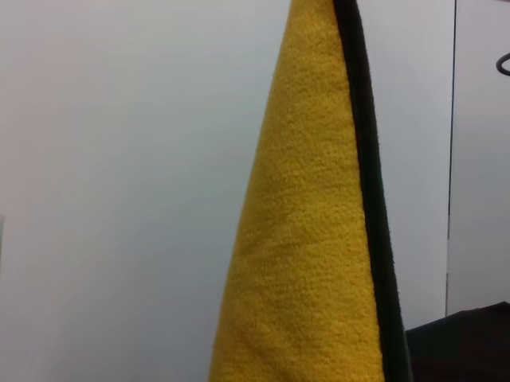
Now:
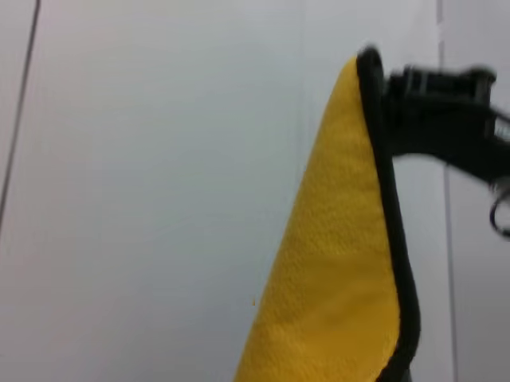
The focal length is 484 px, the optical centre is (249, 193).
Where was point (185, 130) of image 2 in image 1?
out of view
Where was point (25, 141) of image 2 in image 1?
out of view
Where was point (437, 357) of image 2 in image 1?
[421, 217]
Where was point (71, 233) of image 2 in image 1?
[47, 88]
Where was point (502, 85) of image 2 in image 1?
out of view
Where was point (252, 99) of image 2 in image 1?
out of view
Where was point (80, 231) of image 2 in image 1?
[57, 86]
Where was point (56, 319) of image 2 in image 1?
[43, 181]
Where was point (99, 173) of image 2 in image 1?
[71, 18]
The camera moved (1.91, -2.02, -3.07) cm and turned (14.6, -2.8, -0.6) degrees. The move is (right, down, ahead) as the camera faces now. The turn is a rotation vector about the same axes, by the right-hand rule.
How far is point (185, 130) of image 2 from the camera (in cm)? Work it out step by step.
In image 1: out of view, so can't triangulate
Depth ≈ 55.4 cm
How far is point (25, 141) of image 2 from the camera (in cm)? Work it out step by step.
In image 1: out of view, so can't triangulate
Depth ≈ 45.0 cm
